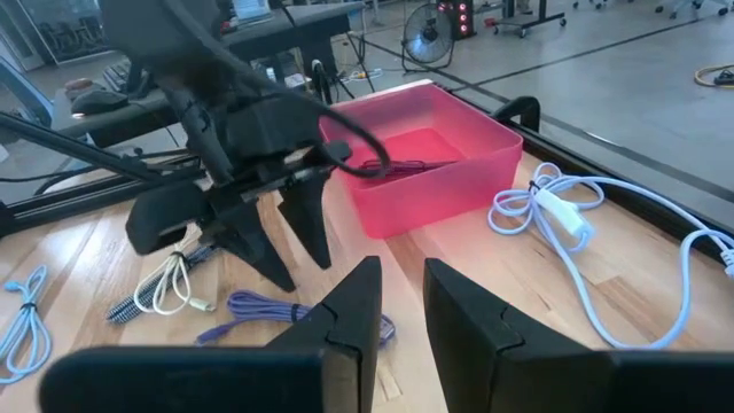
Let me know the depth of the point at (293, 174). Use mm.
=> ~300 mm
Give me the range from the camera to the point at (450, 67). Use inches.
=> ~161.9 in
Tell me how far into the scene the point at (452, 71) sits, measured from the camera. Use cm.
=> ~398.1 cm
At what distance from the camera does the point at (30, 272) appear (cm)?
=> ~44.4 cm
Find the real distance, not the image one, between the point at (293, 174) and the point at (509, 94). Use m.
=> ~3.334 m
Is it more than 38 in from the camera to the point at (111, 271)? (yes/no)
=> no
